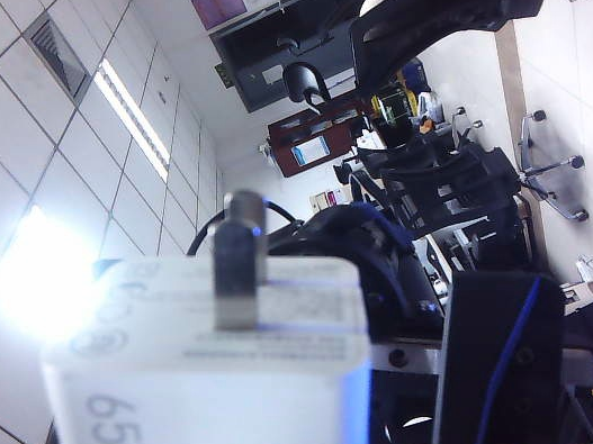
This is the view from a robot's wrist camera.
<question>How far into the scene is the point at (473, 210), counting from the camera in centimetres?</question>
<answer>334</answer>
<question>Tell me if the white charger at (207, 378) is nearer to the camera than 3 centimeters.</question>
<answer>no</answer>
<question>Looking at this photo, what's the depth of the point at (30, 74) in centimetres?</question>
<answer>334</answer>
